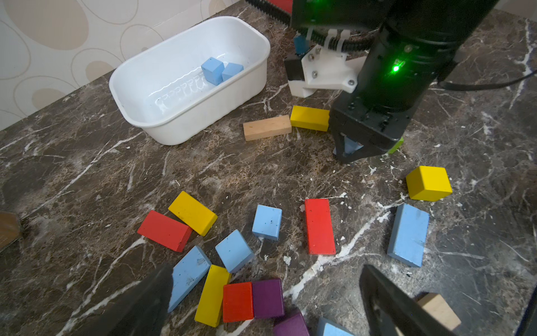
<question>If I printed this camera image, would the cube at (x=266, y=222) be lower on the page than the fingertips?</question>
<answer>no</answer>
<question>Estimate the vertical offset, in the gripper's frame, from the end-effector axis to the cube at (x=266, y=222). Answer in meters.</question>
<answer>down 0.061 meters</answer>
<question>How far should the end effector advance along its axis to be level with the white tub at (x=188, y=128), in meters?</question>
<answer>0.218 meters</answer>
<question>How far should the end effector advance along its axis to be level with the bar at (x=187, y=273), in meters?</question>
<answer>0.075 meters</answer>
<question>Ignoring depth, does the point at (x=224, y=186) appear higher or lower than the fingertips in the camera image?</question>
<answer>higher</answer>
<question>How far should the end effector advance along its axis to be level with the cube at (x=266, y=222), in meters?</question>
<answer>0.102 meters</answer>
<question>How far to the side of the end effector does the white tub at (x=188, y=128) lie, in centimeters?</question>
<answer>left 11.9 centimeters</answer>
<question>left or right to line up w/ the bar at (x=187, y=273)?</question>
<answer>left</answer>
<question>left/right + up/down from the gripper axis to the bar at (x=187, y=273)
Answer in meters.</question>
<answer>left 0.089 meters; down 0.106 meters</answer>
